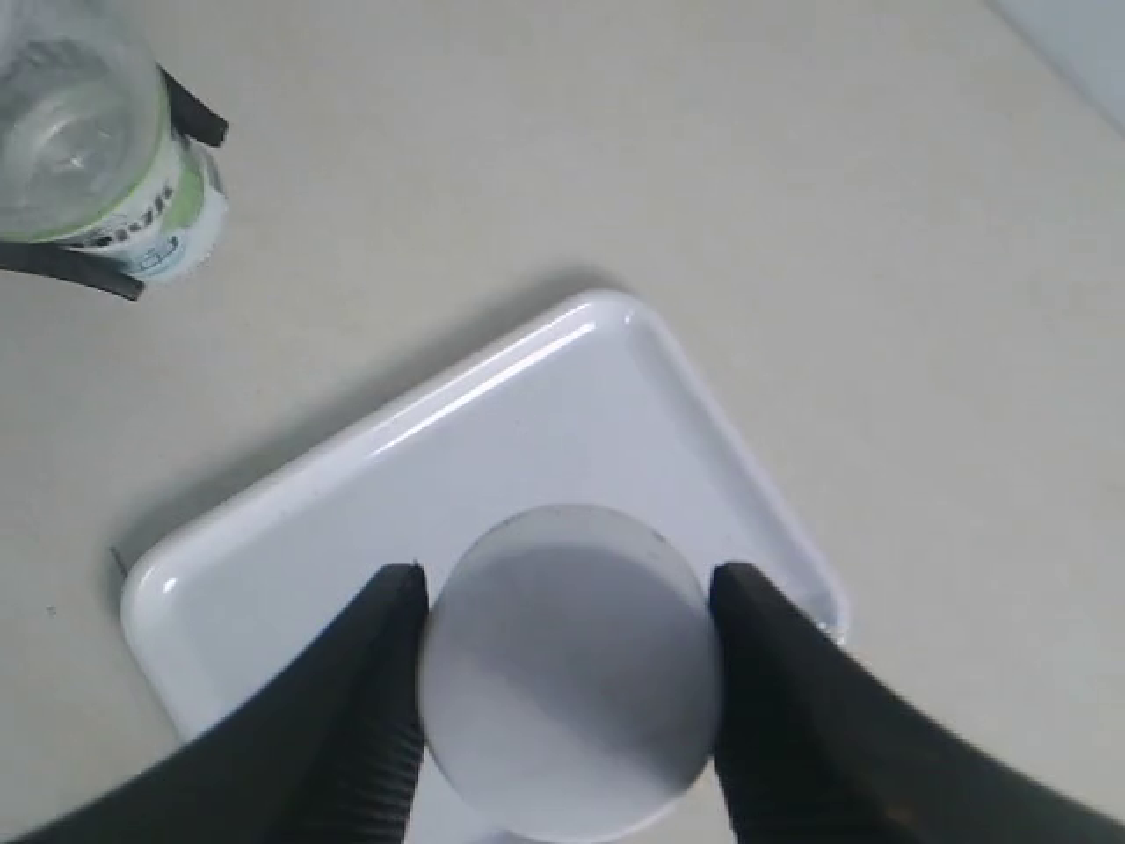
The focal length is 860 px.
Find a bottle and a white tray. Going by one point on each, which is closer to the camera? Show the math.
Bottle: pixel (99, 176), depth: about 25.0 cm
White tray: pixel (584, 408), depth: about 39.2 cm
Compare the depths: 25.0 < 39.2
Closer: bottle
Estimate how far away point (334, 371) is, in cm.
38.9
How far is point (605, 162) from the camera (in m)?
0.415
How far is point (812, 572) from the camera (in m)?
0.379
